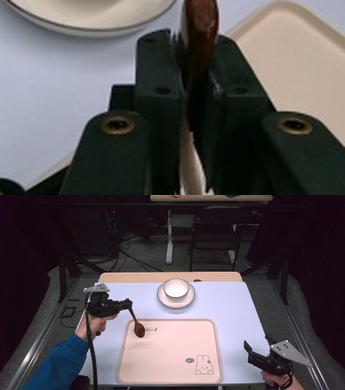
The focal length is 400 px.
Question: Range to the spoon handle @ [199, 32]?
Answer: About 89 millimetres.

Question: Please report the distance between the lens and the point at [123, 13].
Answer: About 361 millimetres.

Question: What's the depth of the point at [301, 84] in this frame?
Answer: Roughly 381 millimetres.

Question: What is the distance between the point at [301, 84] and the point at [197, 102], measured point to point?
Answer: Close to 305 millimetres.

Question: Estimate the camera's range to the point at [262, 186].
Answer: About 83 millimetres.

